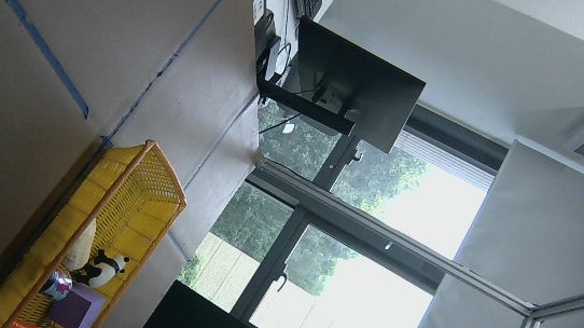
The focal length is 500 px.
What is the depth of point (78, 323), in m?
0.839
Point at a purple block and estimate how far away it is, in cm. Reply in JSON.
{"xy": [75, 312], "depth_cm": 83.6}
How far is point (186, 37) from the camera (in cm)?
79.9
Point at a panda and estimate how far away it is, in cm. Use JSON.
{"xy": [97, 273], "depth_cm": 86.8}
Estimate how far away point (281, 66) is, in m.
1.533
